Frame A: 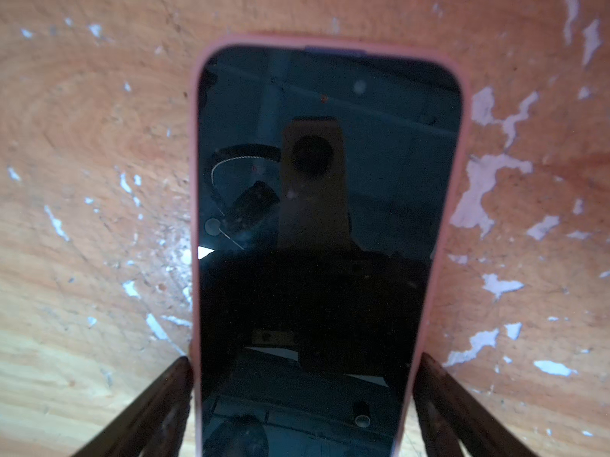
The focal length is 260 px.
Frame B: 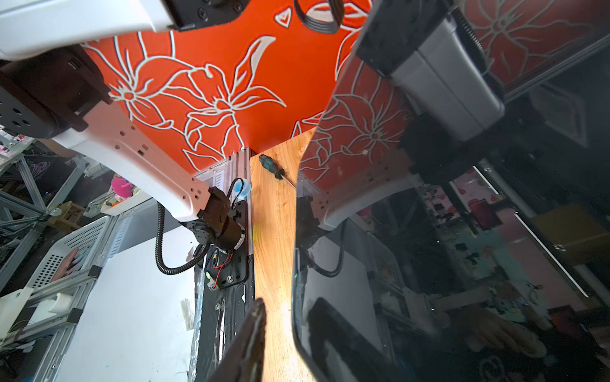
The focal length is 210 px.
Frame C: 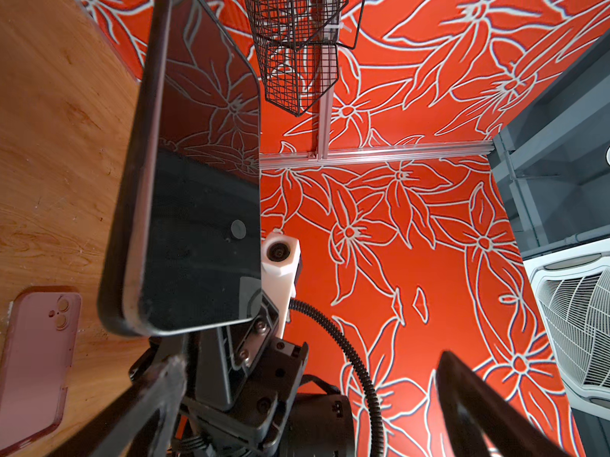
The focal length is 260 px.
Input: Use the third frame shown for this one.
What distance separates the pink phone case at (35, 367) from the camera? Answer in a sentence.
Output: I'd estimate 29 centimeters.
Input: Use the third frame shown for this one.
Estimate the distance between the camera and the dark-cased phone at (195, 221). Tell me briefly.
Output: Roughly 9 centimeters from the viewpoint.
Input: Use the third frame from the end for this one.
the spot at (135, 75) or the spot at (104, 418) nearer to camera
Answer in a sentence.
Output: That's the spot at (135, 75).
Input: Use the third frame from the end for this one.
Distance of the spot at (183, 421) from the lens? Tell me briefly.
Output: About 9 centimeters from the camera.
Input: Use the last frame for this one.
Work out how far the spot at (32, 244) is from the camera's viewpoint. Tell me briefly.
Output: Approximately 30 centimeters.
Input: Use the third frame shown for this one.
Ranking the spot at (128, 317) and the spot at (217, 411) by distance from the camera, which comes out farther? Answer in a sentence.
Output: I think the spot at (217, 411).
